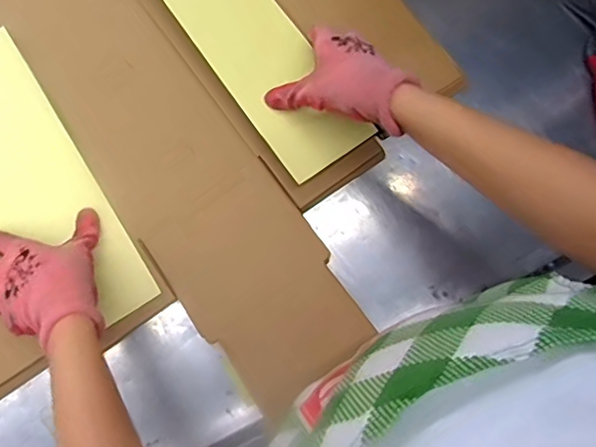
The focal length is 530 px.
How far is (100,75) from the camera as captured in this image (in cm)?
51.1

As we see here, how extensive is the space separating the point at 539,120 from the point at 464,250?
0.514ft

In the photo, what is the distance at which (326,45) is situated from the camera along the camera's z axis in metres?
0.46

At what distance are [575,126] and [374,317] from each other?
0.28m

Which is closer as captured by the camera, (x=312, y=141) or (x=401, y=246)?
(x=312, y=141)

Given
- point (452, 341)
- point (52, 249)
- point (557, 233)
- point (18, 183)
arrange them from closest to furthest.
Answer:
point (452, 341) < point (557, 233) < point (52, 249) < point (18, 183)

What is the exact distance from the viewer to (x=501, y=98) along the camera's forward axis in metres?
0.58

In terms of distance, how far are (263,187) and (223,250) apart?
2.82 inches

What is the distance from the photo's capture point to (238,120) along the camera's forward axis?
52.2 centimetres

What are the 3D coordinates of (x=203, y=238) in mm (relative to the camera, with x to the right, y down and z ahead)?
(-90, 13, 494)

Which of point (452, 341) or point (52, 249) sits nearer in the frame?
point (452, 341)

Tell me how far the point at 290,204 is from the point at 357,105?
4.99 inches

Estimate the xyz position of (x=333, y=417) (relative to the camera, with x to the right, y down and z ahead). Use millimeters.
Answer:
(15, 92, 271)

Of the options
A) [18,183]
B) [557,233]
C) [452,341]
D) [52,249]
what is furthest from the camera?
[18,183]

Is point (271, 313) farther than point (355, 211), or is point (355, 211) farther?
point (355, 211)

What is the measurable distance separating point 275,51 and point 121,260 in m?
0.25

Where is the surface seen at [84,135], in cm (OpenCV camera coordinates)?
(-21.2, -8.7, 49.7)

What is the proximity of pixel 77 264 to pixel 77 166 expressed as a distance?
12.4cm

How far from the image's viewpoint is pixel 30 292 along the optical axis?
1.328 ft

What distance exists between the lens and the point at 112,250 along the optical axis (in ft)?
1.60

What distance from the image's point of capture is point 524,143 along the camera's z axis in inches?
14.98

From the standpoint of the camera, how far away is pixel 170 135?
512 millimetres

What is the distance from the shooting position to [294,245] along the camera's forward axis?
499 mm
